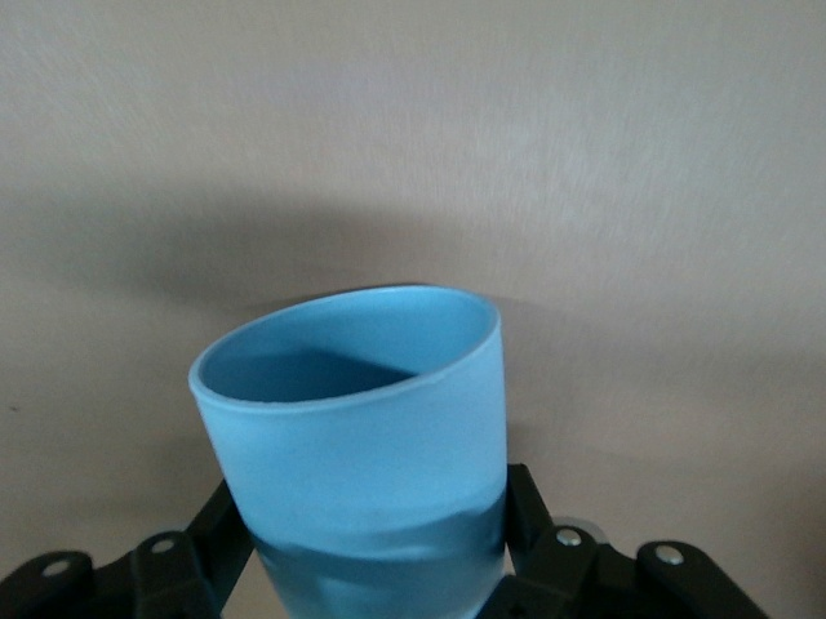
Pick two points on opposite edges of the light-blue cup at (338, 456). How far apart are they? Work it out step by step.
Physical size ≈ 7.0 cm
Edge pixels: (219, 462), (505, 449)
Apparent size = √((505 − 219)² + (462 − 449)²) = 286 px
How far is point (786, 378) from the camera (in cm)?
17.7
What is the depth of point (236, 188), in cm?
16.4
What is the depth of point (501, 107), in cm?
15.9
